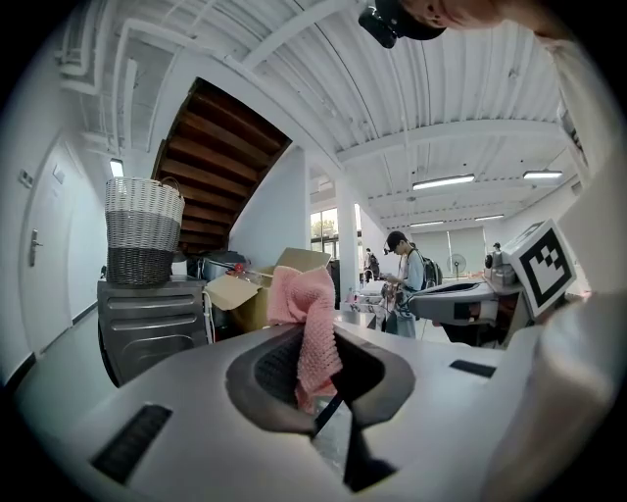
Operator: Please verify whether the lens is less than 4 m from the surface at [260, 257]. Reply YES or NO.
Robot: YES
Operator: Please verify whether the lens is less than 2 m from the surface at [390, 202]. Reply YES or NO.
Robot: NO
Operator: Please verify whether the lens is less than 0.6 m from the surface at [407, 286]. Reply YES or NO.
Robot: NO
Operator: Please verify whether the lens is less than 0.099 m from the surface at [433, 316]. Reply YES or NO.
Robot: NO
